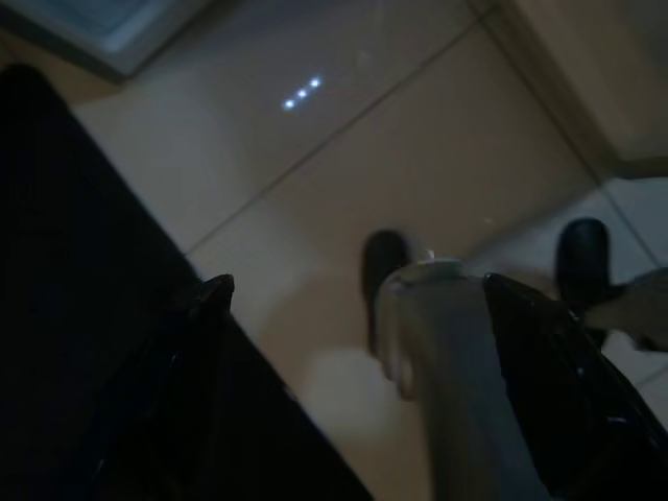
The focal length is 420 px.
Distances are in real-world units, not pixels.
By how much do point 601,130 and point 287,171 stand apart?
0.403 m

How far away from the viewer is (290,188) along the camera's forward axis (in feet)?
2.022

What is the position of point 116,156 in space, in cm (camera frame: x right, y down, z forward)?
(-31.9, -14.0, 61.3)

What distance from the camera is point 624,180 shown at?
0.571 meters

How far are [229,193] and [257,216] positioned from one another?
0.053m

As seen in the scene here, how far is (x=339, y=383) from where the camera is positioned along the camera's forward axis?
63.8 centimetres

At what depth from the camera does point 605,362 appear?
0.244ft

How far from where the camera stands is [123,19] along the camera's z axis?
0.509m

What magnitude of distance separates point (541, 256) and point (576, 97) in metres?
0.221

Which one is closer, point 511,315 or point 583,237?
point 511,315

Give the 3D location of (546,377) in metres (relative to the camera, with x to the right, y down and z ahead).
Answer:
(0.040, 0.024, 0.079)

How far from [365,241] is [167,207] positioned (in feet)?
0.979

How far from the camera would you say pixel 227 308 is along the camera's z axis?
104mm

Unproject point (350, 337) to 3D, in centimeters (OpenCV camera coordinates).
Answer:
(2.4, 12.9, 62.9)

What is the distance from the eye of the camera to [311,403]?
0.640 m

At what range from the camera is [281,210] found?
0.620 m

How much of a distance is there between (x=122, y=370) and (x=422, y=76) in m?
0.600

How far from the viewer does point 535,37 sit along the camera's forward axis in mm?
467

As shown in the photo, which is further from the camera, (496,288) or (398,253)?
(398,253)

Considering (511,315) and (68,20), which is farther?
(68,20)
